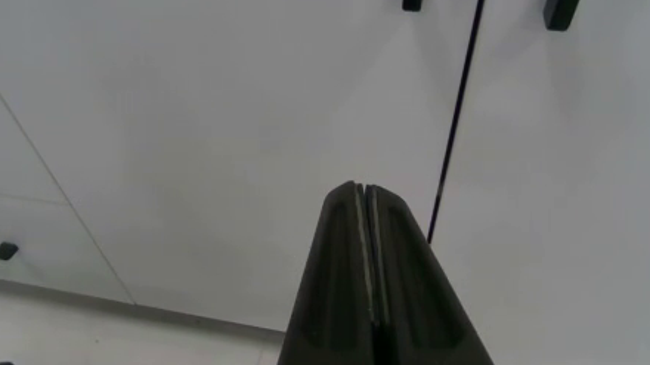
distance from the spot at (412,186) to the spot at (520,201) (millimeters)? Just the number.
83
Distance of the spot at (644,197) from the lens (millimeters)? Just the number.
339
Tell me the distance from the camera to the spot at (412,186). Report lengths in millimeters. Just the number.
380
Is the distance from the camera to the spot at (520,201) greater than the distance to the spot at (539,43)? True or false?
True
Could you estimate how far the spot at (596,24) is from the camera (millimeters)? Just the number.
260
Distance of the spot at (172,247) from the lens (millimeters)? Just the number.
529
Is the spot at (339,40) nearer than 590 millimetres to the camera or not? True or false?
True
